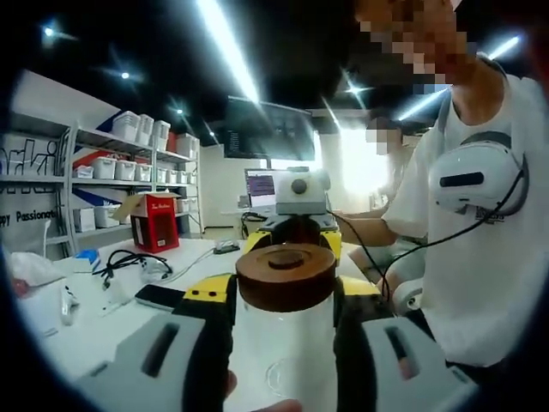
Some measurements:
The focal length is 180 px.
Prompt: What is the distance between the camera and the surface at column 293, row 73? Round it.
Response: ~252 cm

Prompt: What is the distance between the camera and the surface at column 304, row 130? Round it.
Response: ~109 cm

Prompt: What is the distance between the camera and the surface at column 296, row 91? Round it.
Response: ~310 cm

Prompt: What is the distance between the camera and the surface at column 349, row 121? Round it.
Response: ~397 cm

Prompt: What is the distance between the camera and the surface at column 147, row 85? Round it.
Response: ~183 cm

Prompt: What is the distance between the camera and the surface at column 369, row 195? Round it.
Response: ~397 cm

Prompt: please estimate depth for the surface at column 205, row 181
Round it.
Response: ~422 cm

